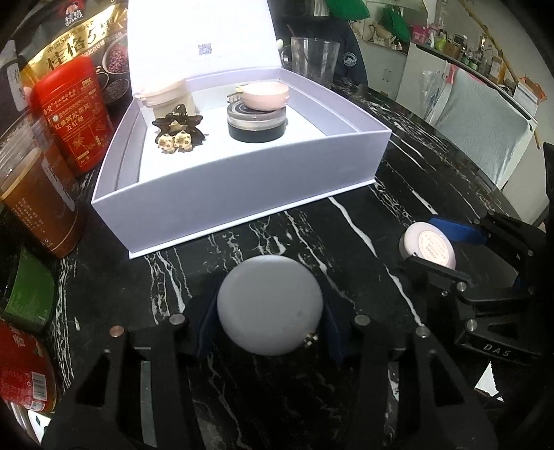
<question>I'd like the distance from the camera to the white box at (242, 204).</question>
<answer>About 14.3 centimetres.</answer>
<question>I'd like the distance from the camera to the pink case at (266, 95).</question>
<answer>About 18.5 centimetres.</answer>
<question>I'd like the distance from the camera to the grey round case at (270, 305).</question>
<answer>About 9.2 centimetres.</answer>
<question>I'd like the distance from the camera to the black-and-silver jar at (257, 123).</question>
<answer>About 20.0 centimetres.</answer>
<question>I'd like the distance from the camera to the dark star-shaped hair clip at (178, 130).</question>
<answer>About 19.6 centimetres.</answer>
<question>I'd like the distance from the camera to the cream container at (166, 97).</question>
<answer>About 18.0 centimetres.</answer>
